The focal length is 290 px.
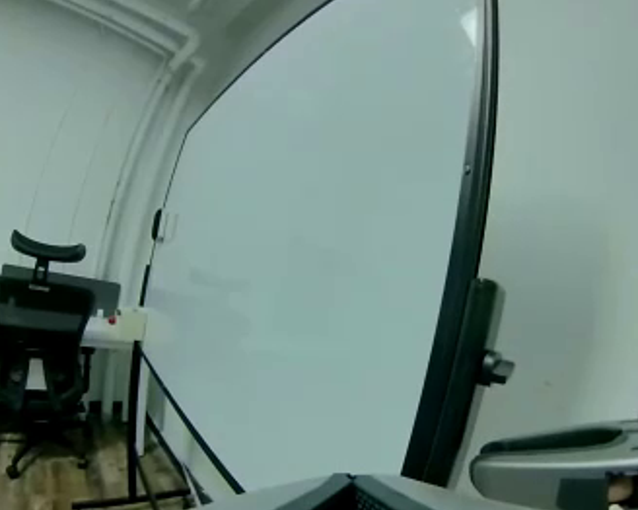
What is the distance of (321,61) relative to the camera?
69.2cm

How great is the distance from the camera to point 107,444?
4.676 ft

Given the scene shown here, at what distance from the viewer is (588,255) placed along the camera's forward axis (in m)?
0.452

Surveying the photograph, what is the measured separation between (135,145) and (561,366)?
270.7 cm

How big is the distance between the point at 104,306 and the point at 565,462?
2.324 meters

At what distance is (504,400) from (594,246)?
0.363m

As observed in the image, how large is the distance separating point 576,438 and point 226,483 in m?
1.382

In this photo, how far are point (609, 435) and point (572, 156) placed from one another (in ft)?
2.143

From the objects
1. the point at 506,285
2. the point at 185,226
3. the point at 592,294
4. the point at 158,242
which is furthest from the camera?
the point at 158,242

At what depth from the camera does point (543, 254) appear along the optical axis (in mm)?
515

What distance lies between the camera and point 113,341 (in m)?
1.372

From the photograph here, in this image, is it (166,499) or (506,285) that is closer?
(506,285)

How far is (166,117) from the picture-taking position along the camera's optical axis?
2307 millimetres

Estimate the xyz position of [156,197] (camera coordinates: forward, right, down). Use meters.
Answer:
(2.213, -1.240, -0.479)

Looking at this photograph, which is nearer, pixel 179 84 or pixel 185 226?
pixel 185 226

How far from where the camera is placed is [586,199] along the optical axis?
48.3 centimetres

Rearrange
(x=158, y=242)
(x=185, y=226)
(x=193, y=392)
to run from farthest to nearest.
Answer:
(x=158, y=242) > (x=185, y=226) > (x=193, y=392)

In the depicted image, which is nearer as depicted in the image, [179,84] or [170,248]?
[170,248]

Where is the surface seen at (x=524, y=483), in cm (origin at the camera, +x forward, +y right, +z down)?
(9.7, 10.5, 11.1)

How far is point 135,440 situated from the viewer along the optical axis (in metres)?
1.097

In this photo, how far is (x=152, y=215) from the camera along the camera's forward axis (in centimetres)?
218.5

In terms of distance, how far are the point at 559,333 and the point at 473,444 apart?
0.294 metres

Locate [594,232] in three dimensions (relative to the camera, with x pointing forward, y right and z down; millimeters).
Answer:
(455, 538, -78)
